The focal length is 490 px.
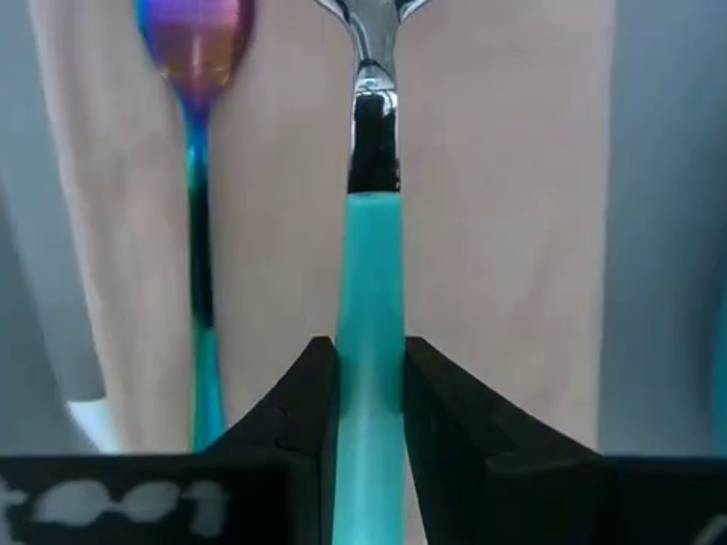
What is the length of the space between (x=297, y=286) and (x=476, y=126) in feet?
0.207

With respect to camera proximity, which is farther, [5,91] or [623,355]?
[623,355]

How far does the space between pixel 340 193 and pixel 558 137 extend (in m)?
0.059

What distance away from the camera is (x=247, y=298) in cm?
13.5

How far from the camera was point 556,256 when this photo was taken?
0.466ft

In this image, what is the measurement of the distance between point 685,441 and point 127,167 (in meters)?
0.185

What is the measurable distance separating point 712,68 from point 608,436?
4.23 inches

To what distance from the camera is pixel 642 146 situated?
13.2 centimetres

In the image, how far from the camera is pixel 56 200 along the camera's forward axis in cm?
12.8

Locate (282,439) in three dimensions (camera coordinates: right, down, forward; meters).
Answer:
(-0.011, 0.022, 0.062)

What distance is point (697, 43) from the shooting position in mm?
125

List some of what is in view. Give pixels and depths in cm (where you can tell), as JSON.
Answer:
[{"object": "matt cloth-like napkin", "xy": [492, 199], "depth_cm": 13.5}, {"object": "spoon", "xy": [200, 91]}, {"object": "teal-handled utensil", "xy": [371, 320], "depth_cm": 9.3}]

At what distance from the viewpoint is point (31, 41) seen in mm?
116

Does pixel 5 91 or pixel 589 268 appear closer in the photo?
pixel 5 91

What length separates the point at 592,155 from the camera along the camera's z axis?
0.440ft

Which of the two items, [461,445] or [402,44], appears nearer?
[461,445]

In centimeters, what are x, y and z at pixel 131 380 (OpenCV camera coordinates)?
(-6.9, 3.2, 14.1)

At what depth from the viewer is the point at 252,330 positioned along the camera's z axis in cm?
13.7
